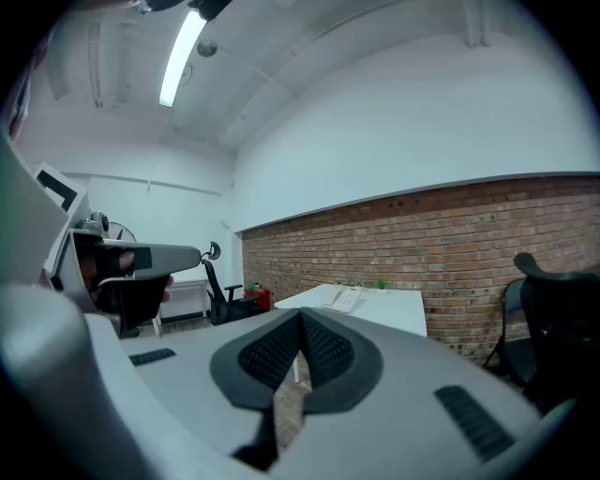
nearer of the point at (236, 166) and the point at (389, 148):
the point at (389, 148)
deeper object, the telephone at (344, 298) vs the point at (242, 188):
the point at (242, 188)
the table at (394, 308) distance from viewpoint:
0.60 m
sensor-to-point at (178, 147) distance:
1.73 m
